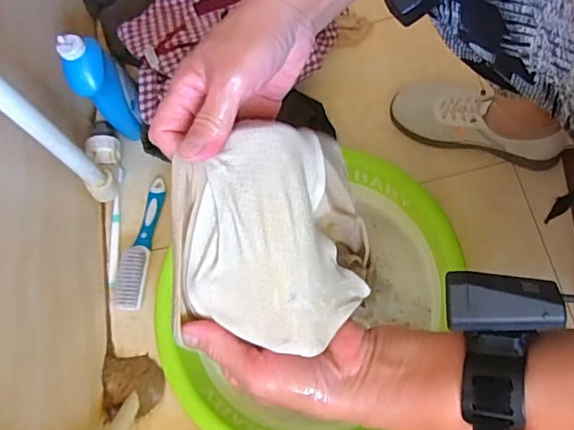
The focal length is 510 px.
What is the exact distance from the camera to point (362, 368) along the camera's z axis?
0.33m

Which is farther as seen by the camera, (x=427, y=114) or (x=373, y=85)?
(x=373, y=85)

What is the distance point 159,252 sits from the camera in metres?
0.76

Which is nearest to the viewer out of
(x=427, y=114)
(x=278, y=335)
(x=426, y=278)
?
(x=278, y=335)

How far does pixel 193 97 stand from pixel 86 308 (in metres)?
0.48

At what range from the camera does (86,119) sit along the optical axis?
819 mm

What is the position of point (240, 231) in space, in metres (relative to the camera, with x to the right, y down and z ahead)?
(-0.027, 0.010, 0.327)

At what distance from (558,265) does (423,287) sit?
0.736 ft

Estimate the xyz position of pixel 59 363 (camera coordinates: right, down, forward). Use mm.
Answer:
(-256, 169, 649)

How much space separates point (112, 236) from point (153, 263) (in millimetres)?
74

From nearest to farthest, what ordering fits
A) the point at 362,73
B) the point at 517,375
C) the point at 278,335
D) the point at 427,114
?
1. the point at 517,375
2. the point at 278,335
3. the point at 427,114
4. the point at 362,73

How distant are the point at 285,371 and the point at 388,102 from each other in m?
0.54

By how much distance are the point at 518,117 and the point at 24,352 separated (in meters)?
0.63

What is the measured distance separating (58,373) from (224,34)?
0.49 m

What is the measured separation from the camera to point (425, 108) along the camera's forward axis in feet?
2.27

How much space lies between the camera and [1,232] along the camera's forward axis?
2.020 ft

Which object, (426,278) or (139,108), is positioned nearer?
(426,278)

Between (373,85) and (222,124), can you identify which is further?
(373,85)

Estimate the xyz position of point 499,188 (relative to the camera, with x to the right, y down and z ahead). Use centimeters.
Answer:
(30.7, -3.7, 70.0)

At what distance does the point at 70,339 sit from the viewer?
2.227 feet

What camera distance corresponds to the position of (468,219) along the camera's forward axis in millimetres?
711

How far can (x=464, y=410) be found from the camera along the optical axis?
0.30 m

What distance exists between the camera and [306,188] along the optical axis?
13.39 inches
